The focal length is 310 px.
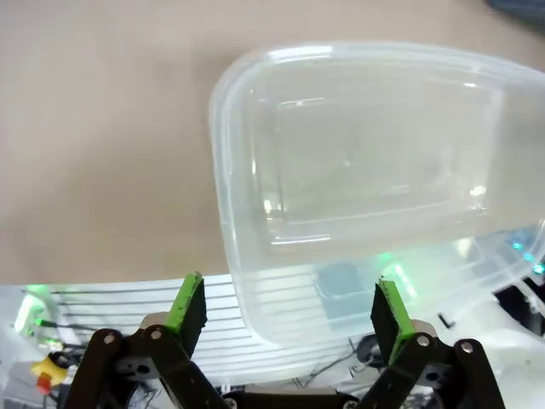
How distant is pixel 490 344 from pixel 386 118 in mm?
346

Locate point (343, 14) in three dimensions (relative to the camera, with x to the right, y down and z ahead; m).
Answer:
(0.056, -0.153, 0.206)

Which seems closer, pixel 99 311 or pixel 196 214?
pixel 196 214

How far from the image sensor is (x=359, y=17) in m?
0.208

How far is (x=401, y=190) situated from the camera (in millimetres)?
292

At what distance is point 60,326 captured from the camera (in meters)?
0.460

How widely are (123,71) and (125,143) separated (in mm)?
59

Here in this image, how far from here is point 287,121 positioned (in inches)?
9.55

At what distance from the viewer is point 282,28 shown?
0.676ft

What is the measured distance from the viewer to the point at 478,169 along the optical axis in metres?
0.296

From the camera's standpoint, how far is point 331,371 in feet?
2.249

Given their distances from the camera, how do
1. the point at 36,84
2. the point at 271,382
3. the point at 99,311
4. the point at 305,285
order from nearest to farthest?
1. the point at 36,84
2. the point at 305,285
3. the point at 99,311
4. the point at 271,382

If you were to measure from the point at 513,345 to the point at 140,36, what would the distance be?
54.9 centimetres

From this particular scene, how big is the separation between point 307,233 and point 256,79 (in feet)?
0.495

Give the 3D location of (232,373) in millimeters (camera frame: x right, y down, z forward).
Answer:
(-92, 375, 632)

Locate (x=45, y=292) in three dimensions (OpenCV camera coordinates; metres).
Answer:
(-0.416, 0.154, 0.444)

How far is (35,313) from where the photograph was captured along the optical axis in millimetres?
428

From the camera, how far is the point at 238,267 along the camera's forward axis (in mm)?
299

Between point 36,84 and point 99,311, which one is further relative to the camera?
point 99,311

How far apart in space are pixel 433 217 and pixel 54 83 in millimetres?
396

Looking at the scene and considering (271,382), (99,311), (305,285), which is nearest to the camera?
(305,285)

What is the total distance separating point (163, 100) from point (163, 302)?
388 mm
